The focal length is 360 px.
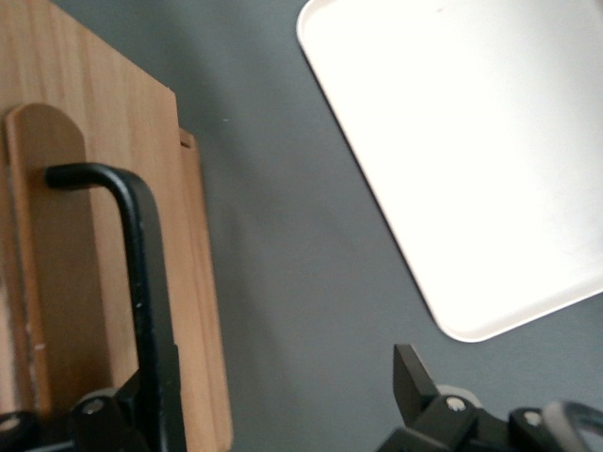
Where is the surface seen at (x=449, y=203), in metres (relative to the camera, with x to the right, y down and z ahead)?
(0.147, -0.023, 0.369)

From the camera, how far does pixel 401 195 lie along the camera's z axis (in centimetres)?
37.5

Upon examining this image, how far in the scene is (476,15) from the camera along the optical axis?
1.180ft

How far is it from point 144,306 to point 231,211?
0.965 feet

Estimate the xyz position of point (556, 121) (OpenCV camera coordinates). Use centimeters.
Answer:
(24.6, -10.3, 35.2)

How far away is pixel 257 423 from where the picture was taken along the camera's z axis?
16.02 inches

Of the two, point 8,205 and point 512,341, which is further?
point 512,341

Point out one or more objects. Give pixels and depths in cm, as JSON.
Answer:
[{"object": "handle", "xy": [142, 282], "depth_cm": 11.5}]

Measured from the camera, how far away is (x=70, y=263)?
12.9 centimetres

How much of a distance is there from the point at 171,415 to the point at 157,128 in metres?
0.184

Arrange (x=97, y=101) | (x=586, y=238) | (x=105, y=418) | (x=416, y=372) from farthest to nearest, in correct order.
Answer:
1. (x=586, y=238)
2. (x=97, y=101)
3. (x=416, y=372)
4. (x=105, y=418)

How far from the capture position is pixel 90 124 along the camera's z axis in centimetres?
16.4

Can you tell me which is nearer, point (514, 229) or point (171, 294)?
point (171, 294)

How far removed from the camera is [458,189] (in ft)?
1.206

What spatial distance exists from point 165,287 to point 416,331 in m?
0.315

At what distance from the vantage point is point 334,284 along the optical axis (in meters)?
0.390

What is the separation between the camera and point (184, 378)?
277 mm

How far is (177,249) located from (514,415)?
0.227 metres
